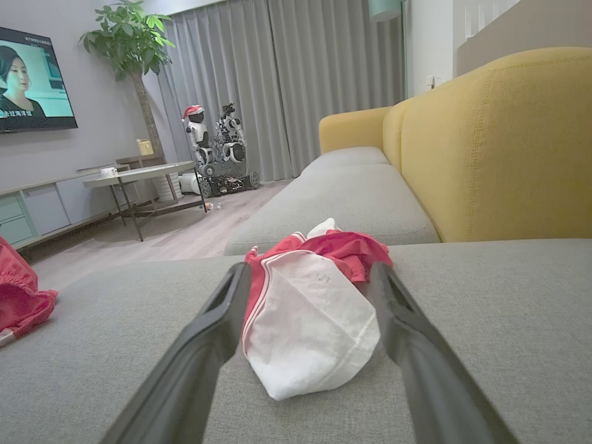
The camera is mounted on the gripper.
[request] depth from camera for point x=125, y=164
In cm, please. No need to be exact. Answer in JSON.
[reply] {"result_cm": 287}
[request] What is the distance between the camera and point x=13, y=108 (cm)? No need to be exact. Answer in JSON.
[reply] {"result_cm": 224}
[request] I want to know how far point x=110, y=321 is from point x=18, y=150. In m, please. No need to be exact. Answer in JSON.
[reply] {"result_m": 2.69}
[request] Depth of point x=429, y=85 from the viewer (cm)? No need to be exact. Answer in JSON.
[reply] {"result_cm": 225}
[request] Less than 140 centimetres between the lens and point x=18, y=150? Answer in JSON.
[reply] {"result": false}
